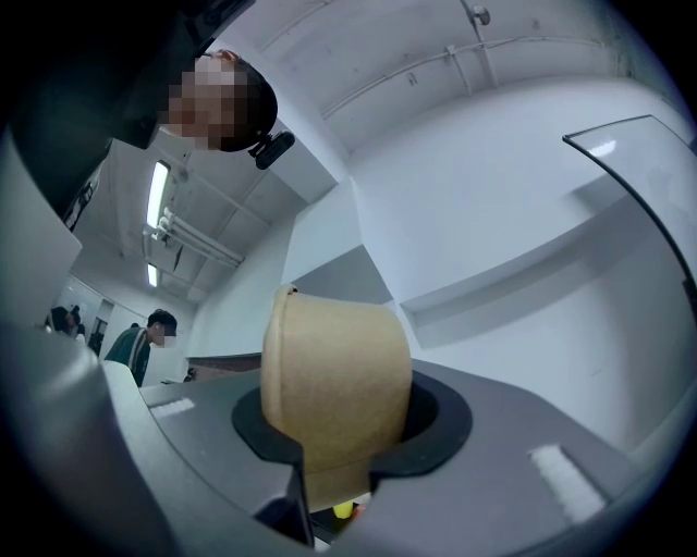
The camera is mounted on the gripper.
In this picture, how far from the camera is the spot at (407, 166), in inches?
32.5

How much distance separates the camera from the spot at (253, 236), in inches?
86.1

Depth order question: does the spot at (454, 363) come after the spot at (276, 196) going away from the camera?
no

